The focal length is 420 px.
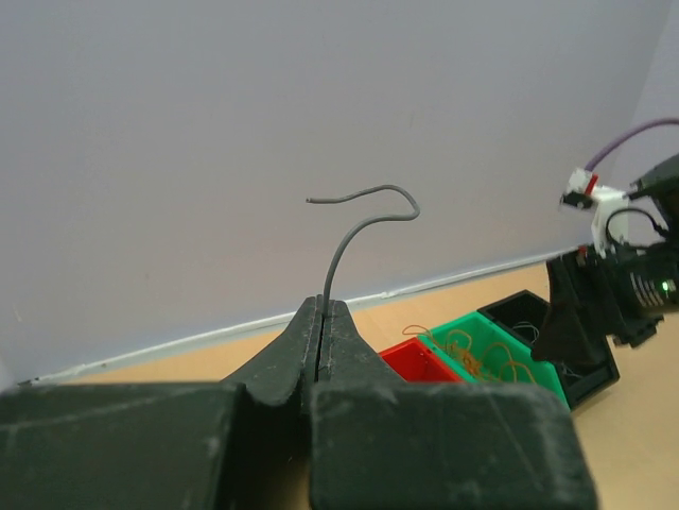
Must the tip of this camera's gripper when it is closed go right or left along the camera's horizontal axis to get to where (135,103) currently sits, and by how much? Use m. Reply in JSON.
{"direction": "left", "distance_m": 0.248}

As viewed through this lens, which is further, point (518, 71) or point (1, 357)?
point (518, 71)

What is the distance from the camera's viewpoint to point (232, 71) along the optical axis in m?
0.53

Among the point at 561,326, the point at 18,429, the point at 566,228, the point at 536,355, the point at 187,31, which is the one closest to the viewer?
the point at 18,429

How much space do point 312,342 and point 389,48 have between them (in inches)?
23.40

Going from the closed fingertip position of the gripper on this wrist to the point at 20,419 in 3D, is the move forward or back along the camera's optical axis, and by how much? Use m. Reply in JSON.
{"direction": "back", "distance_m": 0.117}

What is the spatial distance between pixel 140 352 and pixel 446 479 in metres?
0.73

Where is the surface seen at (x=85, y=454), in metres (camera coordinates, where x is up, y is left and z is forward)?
(-0.014, 0.019, 0.031)

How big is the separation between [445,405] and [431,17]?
678 mm

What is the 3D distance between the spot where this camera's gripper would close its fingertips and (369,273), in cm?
64.0

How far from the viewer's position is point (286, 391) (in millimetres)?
69

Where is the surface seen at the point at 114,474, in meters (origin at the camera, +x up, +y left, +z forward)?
(-0.015, 0.017, 0.030)

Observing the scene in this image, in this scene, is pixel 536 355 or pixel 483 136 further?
pixel 483 136

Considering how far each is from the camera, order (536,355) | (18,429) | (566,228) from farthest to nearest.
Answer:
(566,228) → (536,355) → (18,429)

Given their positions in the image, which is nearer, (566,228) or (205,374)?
(205,374)

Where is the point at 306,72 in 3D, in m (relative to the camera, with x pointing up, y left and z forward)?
(0.257, 0.050, 0.565)

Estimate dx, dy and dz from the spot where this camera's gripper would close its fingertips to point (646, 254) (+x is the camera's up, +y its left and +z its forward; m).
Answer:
(0.022, -0.262, 0.197)

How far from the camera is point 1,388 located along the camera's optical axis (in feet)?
1.88

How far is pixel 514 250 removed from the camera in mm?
922

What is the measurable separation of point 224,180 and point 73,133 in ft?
0.61

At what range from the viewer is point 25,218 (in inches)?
20.36

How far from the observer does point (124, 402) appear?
0.03 m

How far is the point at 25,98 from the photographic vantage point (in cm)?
46.0

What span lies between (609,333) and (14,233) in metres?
0.68

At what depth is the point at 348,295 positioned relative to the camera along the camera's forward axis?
793mm

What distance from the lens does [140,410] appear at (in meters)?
0.03

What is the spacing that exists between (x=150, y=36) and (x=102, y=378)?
478mm
